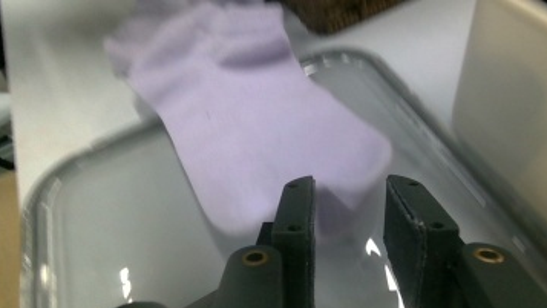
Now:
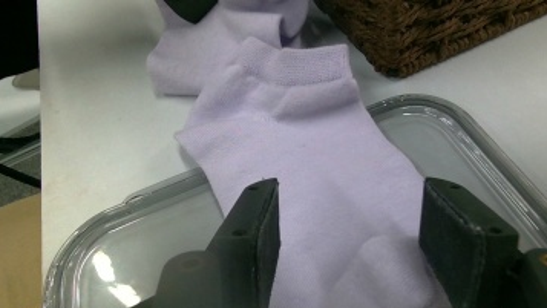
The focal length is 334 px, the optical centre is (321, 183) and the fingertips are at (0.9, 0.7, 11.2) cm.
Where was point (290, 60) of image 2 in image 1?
[230, 15]
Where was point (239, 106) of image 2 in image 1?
[185, 53]
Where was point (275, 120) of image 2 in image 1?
[218, 68]
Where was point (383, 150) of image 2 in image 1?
[318, 97]
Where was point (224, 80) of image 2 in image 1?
[169, 28]
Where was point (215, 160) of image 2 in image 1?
[167, 105]
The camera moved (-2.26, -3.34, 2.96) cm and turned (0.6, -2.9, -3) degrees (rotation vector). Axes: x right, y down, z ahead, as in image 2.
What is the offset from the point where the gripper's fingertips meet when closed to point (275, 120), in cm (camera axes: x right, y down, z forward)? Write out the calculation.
In image 1: (218, 68)
Lens distortion: small
Corrected for the turn = (218, 68) rotated by (-0.6, 2.9, 3) degrees = (242, 69)
Disparity in y = 69 - 120 = -51 px
Pixels from centre = 69 - 183 = -114 px
Depth = (focal length × move down - pixels from centre × move ahead) / disparity = (334 × (-3.34) - (-114) × 2.96) / (-51) = (-1115.56 - (-337.44)) / (-51) = -778.12 / (-51) = 15.3 cm
Right of the camera = (x - centre x) × depth / focal length = (275 - 321) × 15.3 / 334 = -2.1 cm
Down from the camera = (y - centre y) × depth / focal length = (120 - 183) × 15.3 / 334 = -2.9 cm
Offset = (right, down, depth) - fingertips = (-2.1, -2.9, 15.3) - (0.9, 0.7, 11.2) = (-3.0, -3.6, 4.1) cm
Is that point where the fingertips would close? no
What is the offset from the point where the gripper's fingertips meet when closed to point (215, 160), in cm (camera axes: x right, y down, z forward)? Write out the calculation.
In image 1: (167, 105)
Lens distortion: small
Corrected for the turn = (167, 105) rotated by (-0.6, 2.9, 3) degrees = (191, 103)
Disparity in y = 103 - 160 = -57 px
Pixels from centre = 103 - 183 = -80 px
Depth = (focal length × move down - pixels from centre × move ahead) / disparity = (334 × (-3.34) - (-80) × 2.96) / (-57) = (-1115.56 - (-236.8)) / (-57) = -878.76 / (-57) = 15.4 cm
Right of the camera = (x - centre x) × depth / focal length = (215 - 321) × 15.4 / 334 = -4.9 cm
Down from the camera = (y - centre y) × depth / focal length = (160 - 183) × 15.4 / 334 = -1.1 cm
Offset = (right, down, depth) - fingertips = (-4.9, -1.1, 15.4) - (0.9, 0.7, 11.2) = (-5.8, -1.8, 4.2) cm
Is that point where the fingertips would close? no
